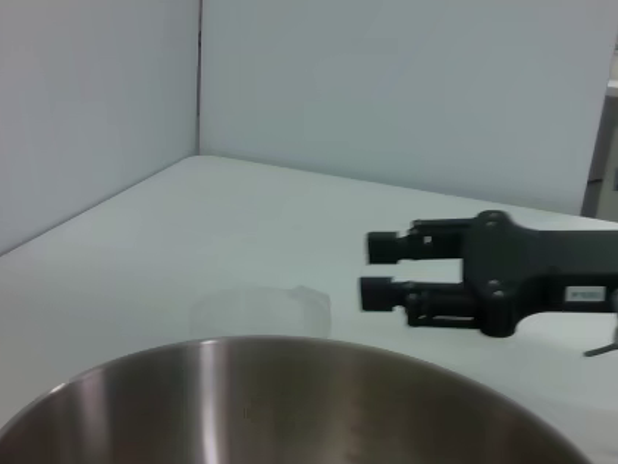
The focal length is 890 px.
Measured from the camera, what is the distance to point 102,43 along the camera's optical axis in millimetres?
765

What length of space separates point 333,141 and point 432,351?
39.1 centimetres

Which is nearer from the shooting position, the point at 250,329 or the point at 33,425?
the point at 33,425

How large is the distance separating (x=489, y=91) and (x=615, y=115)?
0.940 meters

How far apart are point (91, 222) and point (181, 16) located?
0.817ft

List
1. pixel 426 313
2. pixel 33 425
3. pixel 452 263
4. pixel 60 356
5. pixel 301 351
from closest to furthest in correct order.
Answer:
pixel 33 425
pixel 301 351
pixel 426 313
pixel 60 356
pixel 452 263

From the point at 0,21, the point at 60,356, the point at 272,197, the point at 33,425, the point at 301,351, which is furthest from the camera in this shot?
the point at 272,197

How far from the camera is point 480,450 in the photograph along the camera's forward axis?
374 millimetres

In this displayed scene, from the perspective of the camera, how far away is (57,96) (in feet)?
2.350

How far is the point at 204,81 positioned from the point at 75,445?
0.660 meters

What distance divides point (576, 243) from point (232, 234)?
0.357 metres

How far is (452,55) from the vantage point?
872 mm

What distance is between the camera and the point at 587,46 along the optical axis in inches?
32.86

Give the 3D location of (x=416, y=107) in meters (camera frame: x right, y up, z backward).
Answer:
(0.105, 0.122, -0.899)

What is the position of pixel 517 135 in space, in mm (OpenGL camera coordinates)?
(198, 91, -878)

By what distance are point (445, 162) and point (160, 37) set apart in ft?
1.001

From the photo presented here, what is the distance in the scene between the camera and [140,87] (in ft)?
2.765

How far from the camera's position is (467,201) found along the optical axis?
0.884m

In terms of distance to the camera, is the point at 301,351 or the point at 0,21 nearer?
the point at 301,351

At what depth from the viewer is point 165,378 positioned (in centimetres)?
38.7

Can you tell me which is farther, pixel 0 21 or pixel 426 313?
pixel 0 21

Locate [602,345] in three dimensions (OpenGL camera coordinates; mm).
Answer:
(196, -77, -616)

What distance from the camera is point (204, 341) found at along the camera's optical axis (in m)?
0.401
